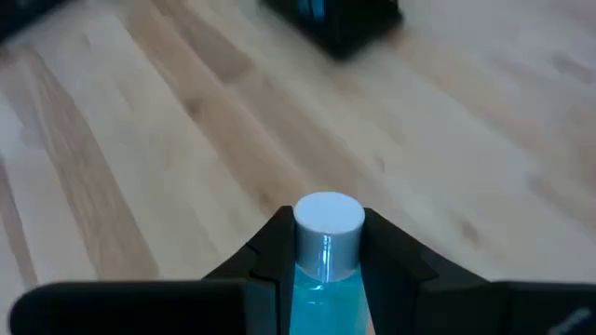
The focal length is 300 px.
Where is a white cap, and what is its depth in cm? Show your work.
Location: (328, 210)
Endpoints: (329, 192), (329, 281)
Apparent span = 281 − 192 = 89 px
Physical span ≈ 2.8 cm
Distance from the camera = focal length × physical span ÷ apparent span = 300 × 2.8 ÷ 89 = 9.4 cm
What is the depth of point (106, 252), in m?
0.244
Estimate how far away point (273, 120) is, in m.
0.264
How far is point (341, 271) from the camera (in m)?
0.092
